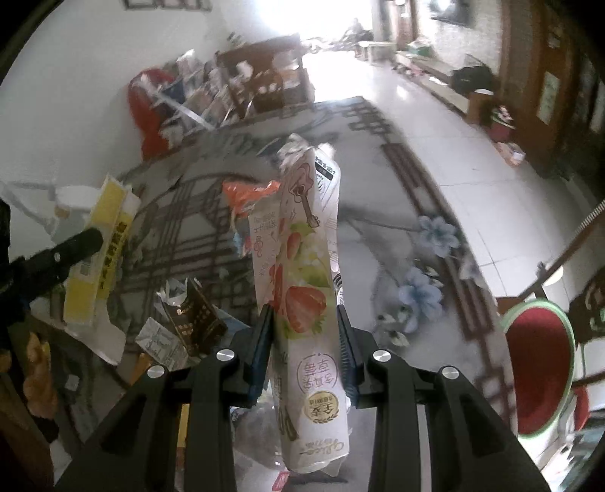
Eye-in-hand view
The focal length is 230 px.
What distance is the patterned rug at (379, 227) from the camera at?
It's 29.0 centimeters away.
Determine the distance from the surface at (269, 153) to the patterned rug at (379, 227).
Just about 27.5 centimeters.
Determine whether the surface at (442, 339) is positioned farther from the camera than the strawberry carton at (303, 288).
yes
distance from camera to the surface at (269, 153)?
It's 43.2 centimeters away.
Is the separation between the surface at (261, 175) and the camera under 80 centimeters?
yes
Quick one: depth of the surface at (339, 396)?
I'd say 7.8 centimeters.
